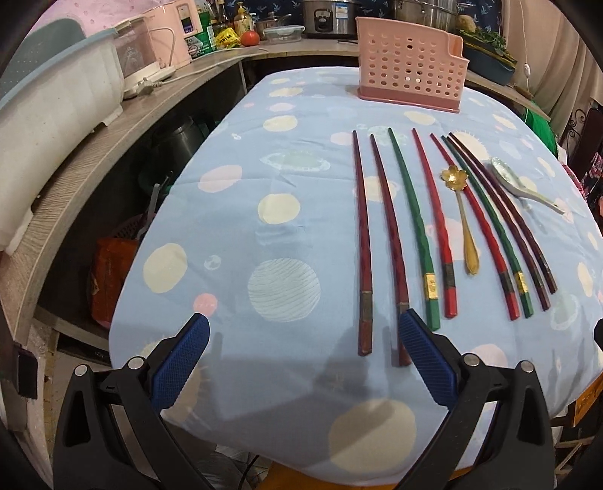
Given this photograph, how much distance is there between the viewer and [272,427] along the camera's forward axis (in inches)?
3.97

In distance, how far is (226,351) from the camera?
0.423 feet

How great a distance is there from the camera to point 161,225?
0.638 feet

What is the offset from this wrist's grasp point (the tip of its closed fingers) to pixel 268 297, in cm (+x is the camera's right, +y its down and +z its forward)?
(-2.2, 0.0, 1.7)

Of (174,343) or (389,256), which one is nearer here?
(174,343)

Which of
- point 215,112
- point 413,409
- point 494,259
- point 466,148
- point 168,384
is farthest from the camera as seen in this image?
point 215,112

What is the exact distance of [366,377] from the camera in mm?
114

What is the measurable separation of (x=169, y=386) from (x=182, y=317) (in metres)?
0.086

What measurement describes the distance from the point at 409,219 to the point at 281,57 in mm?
631

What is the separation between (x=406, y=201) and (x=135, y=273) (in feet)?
0.814

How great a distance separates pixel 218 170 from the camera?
23.0cm

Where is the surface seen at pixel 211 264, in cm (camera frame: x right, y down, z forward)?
(-6.9, 1.5, 16.6)

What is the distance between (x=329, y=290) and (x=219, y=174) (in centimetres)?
16.7

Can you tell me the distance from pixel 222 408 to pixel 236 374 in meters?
0.025

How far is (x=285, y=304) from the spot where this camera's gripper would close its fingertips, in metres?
0.018

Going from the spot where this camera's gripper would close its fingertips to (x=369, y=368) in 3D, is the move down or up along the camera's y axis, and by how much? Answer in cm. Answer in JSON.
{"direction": "down", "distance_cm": 3.7}

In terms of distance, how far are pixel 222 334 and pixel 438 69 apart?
16.99 inches

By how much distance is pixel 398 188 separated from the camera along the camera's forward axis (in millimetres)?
192

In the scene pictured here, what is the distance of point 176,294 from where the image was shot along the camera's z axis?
15.3 centimetres

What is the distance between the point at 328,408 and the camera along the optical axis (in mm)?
106

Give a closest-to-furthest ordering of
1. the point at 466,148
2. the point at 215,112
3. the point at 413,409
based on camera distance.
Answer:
the point at 413,409, the point at 466,148, the point at 215,112

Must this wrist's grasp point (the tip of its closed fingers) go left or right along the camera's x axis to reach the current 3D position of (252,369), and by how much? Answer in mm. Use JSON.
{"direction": "left", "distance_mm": 29}

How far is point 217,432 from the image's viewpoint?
0.098 m

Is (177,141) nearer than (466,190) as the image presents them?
No

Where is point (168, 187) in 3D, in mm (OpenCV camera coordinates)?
(-313, -133, 466)

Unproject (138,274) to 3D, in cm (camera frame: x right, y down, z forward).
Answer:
(-14.4, 2.7, 16.6)

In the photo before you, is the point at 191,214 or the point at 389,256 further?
the point at 191,214
